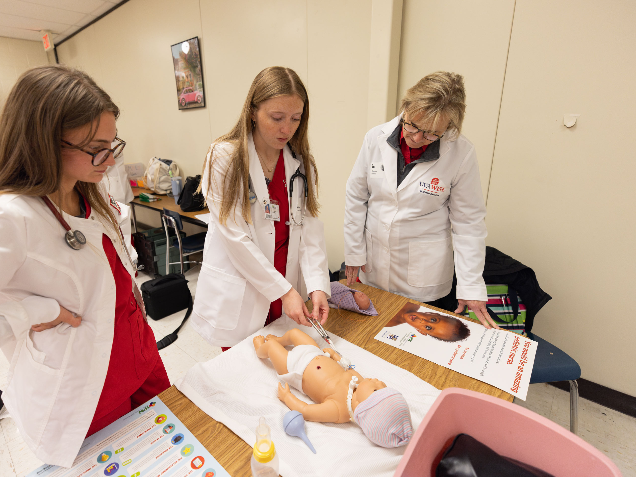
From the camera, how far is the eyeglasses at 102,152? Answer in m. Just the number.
0.829
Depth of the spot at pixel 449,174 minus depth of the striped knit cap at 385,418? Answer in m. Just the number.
0.554
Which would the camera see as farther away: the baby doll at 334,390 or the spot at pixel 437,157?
spot at pixel 437,157
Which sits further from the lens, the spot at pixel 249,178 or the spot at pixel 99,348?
spot at pixel 249,178
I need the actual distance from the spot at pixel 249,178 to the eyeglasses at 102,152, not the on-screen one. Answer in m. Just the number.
0.482
